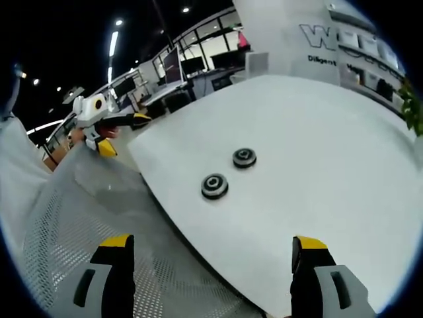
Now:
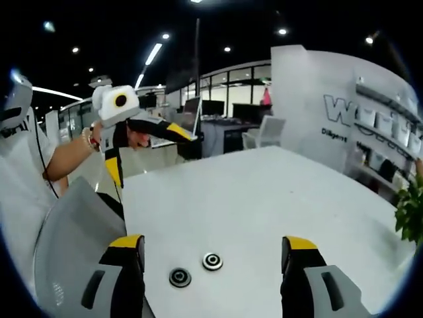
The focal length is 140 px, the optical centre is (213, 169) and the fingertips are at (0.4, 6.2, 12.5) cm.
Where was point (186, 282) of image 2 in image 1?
[222, 187]
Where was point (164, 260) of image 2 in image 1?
[193, 176]
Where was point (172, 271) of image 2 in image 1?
[204, 180]
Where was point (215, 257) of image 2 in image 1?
[246, 151]
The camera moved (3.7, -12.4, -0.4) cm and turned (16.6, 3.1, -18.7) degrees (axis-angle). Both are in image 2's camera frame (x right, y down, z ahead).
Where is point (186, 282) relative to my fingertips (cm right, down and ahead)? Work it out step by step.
Same point in image 1: (222, 187)
Lens distortion: too large to triangulate
Estimated depth ≈ 19.2 cm
Right of the camera ≈ -4.8 cm
Down from the camera ≈ 20.5 cm
Offset = (right, down, depth) - fingertips = (-4.8, 20.5, 19.2) - (0.4, 6.2, 12.5) = (-5.2, 14.3, 6.7) cm
Between the fingers? no
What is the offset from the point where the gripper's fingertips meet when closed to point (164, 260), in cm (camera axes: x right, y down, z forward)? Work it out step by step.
Same point in image 1: (193, 176)
Lens distortion: too large to triangulate
Estimated depth ≈ 24.5 cm
Right of the camera ≈ -10.5 cm
Down from the camera ≈ 19.8 cm
Offset = (right, down, depth) - fingertips = (-10.5, 19.8, 24.5) - (0.4, 6.2, 12.5) = (-10.9, 13.6, 12.0) cm
Between the fingers? no
